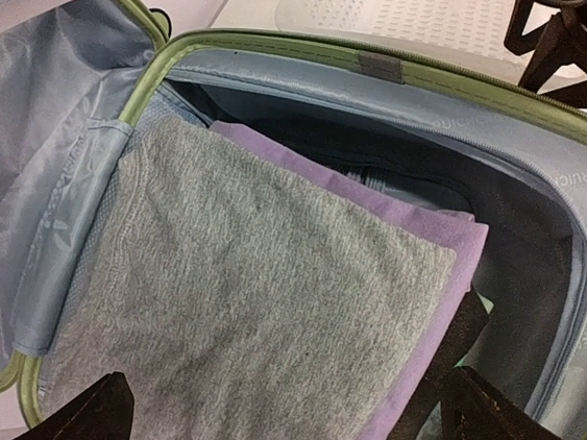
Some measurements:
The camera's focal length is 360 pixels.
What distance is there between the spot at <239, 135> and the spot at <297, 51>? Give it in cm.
7.8 cm

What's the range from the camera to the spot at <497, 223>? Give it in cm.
26.2 cm

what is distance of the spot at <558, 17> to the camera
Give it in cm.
12.1 cm

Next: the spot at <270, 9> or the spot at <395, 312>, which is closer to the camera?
The spot at <395, 312>

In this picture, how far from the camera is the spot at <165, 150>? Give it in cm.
20.8 cm

